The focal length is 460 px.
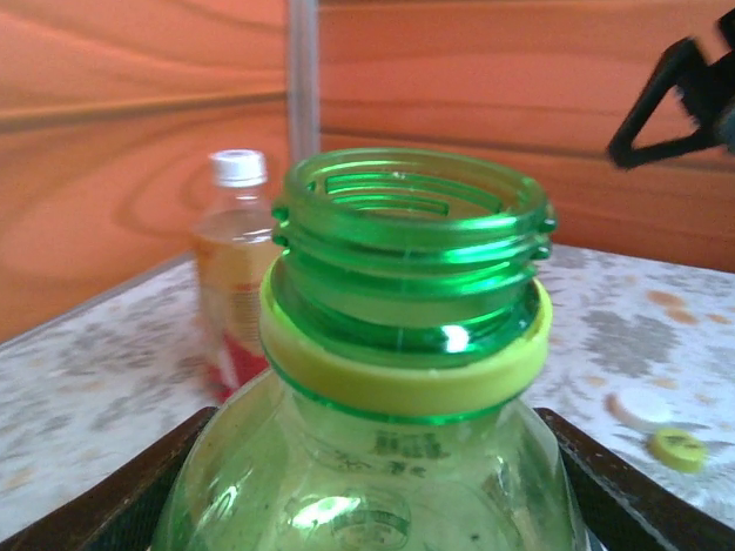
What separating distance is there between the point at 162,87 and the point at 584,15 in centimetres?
54.7

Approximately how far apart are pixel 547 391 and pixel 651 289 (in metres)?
0.271

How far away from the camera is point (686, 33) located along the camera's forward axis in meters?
0.556

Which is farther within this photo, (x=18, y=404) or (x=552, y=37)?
(x=552, y=37)

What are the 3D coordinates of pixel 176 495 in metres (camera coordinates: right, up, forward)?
(-0.030, -0.035, 0.072)

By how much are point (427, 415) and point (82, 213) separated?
0.546m

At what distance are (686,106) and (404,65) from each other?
522 millimetres

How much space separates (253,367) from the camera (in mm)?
314

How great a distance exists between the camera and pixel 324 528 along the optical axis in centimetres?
6.6

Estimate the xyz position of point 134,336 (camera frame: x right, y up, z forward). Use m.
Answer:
(-0.218, -0.057, 0.425)

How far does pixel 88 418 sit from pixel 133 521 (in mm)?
325

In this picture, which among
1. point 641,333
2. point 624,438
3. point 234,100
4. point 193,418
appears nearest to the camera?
point 193,418

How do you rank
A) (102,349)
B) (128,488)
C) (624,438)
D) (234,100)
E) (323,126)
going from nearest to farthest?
1. (128,488)
2. (624,438)
3. (102,349)
4. (234,100)
5. (323,126)

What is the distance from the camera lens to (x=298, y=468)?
7.0cm

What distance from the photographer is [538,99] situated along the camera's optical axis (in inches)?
25.60

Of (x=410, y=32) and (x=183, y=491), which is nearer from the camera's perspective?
(x=183, y=491)

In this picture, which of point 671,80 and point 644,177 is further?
point 644,177

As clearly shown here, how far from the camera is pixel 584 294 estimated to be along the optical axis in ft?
1.722

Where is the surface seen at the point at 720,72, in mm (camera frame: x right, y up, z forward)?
(197, 113, 254)

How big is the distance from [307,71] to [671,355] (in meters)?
0.665

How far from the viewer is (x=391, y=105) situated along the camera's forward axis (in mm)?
746

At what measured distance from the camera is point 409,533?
6.4 centimetres

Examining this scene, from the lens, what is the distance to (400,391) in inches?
2.46
